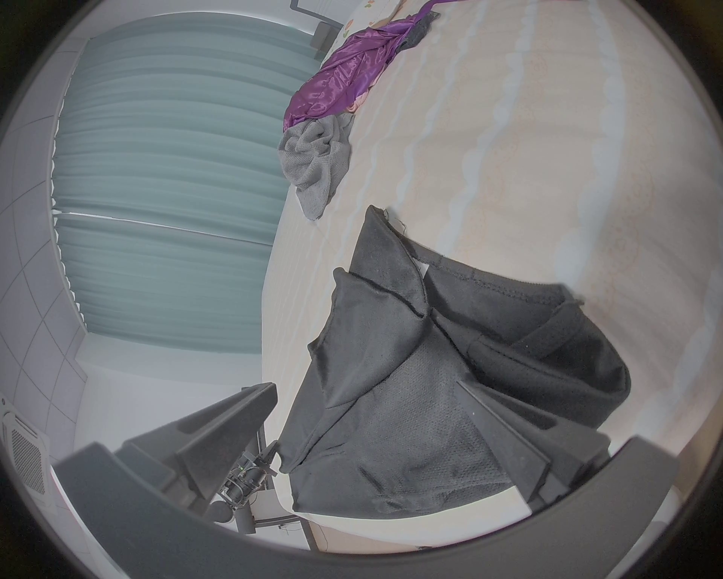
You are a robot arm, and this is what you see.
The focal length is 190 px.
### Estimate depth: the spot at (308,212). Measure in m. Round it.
0.38 m

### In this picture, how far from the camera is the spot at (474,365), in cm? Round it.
9 cm

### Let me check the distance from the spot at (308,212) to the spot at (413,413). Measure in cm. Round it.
39 cm

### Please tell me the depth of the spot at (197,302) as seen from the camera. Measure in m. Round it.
1.60 m

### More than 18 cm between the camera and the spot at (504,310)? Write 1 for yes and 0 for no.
0

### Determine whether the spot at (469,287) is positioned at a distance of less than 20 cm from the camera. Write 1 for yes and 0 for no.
1

